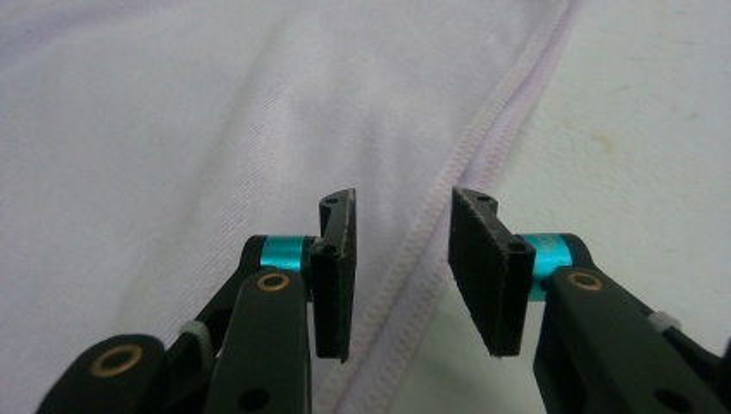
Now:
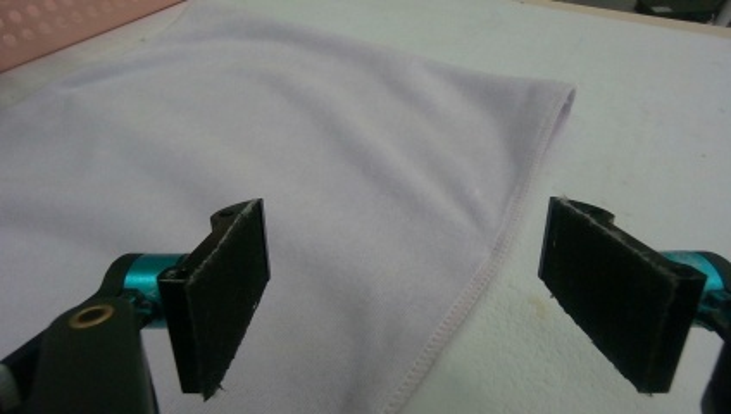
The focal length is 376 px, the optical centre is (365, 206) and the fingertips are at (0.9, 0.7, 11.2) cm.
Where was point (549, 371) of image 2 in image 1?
[627, 201]
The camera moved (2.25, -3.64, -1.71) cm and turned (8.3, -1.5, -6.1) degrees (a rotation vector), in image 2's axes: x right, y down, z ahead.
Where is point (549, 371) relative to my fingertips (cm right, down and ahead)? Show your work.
Same point in image 1: (627, 201)
Lens distortion: small
Corrected for the turn = (627, 201) rotated by (-8.3, 1.5, 6.1) degrees = (642, 286)
Parallax in x = 642 - 549 = 93 px
Pixels from centre = 642 - 365 = 277 px
Depth = (focal length · move right - pixels from centre · move ahead) / parallax = (376 · 2.25 - 277 · (-1.71)) / 93 = (846 - (-473.67)) / 93 = 1319.67 / 93 = 14.2 cm
Right of the camera = (x - centre x) · depth / focal length = (549 - 365) · 14.2 / 376 = 6.9 cm
Down from the camera = (y - centre y) · depth / focal length = (371 - 206) · 14.2 / 376 = 6.2 cm
From the fingertips = (right, down, depth) - fingertips = (6.9, 6.2, 14.2) - (0.9, 0.7, 11.2) = (6.0, 5.5, 3.0) cm
If I closed now, would that point be between the fingertips? no
